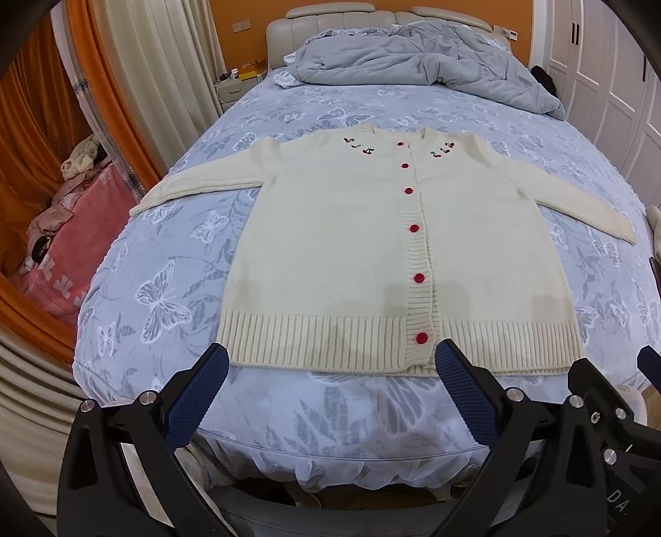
Operator: Work out how far the spot at (204, 231) is from the camera's viewpoint.
Robot: 39.6 centimeters.
Operator: Work out how far the cream knit cardigan at (330, 248) is from the camera's viewpoint.
Robot: 34.2 centimeters.
Operator: Work out how far the bed at (165, 269) is from the camera's viewpoint.
Robot: 35.8 centimeters.
Operator: Work out how far the spot at (209, 66) is from the camera's viewpoint.
Robot: 137.4 centimeters.
